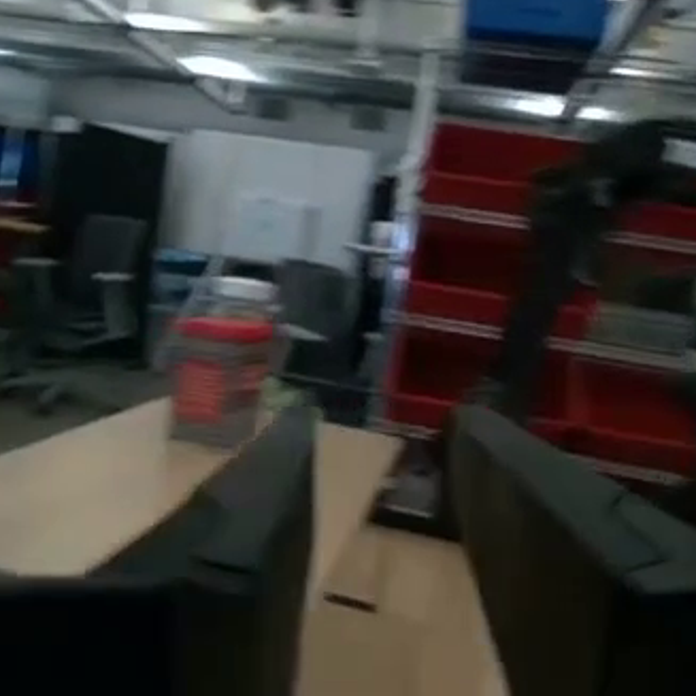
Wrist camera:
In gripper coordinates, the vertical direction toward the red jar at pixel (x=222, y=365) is down.
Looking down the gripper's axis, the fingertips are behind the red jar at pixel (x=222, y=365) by 311 millimeters.
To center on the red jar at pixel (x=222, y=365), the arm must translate left.
